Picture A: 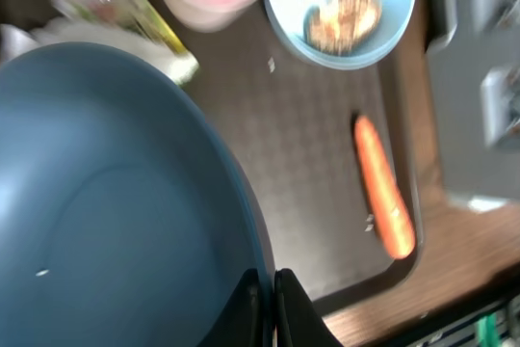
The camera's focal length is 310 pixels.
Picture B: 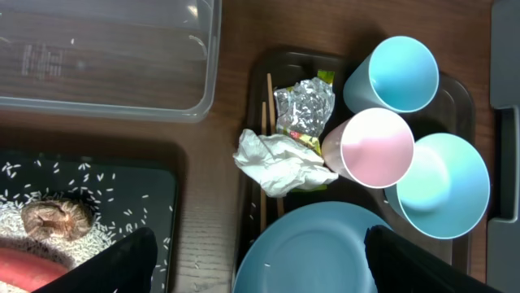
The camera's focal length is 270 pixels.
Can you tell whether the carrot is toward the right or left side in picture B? Left.
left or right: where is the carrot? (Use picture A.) Right.
